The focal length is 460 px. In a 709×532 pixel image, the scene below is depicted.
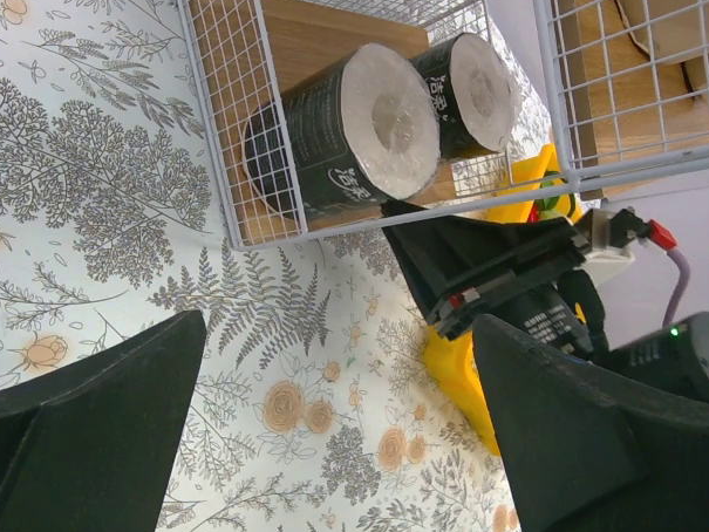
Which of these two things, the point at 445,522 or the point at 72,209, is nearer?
the point at 72,209

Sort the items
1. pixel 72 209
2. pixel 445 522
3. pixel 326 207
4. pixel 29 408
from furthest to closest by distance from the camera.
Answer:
1. pixel 445 522
2. pixel 326 207
3. pixel 72 209
4. pixel 29 408

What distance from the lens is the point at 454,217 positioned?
31.5cm

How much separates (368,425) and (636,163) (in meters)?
0.34

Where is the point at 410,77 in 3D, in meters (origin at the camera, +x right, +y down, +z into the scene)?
(0.037, -0.124, 0.305)

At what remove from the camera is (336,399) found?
0.40 metres

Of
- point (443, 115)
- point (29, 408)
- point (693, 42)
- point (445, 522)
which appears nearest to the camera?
point (29, 408)

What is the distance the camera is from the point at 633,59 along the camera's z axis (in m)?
0.20

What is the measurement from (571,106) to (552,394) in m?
0.11

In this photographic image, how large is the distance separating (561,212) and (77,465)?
664mm

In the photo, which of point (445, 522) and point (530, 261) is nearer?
point (530, 261)

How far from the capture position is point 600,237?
318 millimetres

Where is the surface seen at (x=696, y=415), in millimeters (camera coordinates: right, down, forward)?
(51, 22, 70)

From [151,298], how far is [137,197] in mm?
65

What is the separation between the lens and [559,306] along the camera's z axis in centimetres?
28.5

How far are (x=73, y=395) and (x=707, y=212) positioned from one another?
3.495 ft

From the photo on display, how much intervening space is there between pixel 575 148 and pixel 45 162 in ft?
0.89

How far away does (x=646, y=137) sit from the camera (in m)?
0.21

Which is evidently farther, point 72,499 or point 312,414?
point 312,414

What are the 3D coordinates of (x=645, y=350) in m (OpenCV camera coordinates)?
(0.146, 0.043, 0.232)

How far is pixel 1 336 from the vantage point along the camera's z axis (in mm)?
234

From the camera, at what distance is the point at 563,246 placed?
294 millimetres

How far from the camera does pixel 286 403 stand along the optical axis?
364 mm
